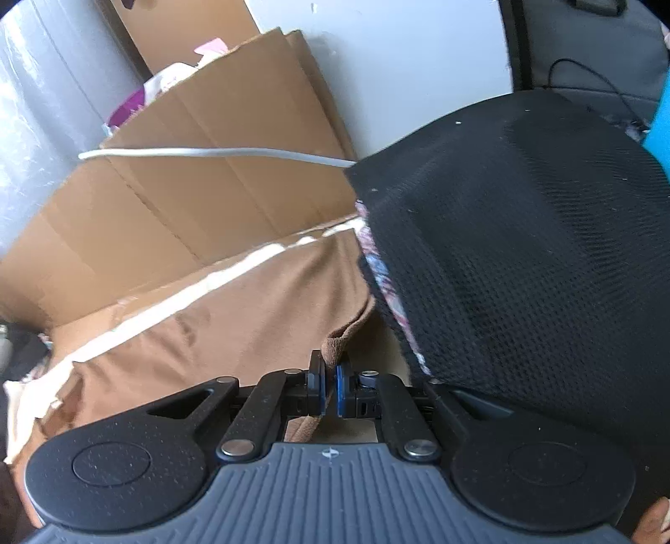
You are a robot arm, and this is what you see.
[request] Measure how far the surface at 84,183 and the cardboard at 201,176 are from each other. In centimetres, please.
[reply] Roughly 17.6 cm in a straight line.
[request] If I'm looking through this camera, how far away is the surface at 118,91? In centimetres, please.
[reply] The depth is 40.1 cm.
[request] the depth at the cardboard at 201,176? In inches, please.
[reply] Close to 11.4 in.
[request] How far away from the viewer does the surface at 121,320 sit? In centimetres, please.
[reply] Depth: 41.6 cm.
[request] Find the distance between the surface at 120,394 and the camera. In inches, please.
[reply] Looks like 10.8 in.
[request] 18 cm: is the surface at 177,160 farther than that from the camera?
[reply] Yes.
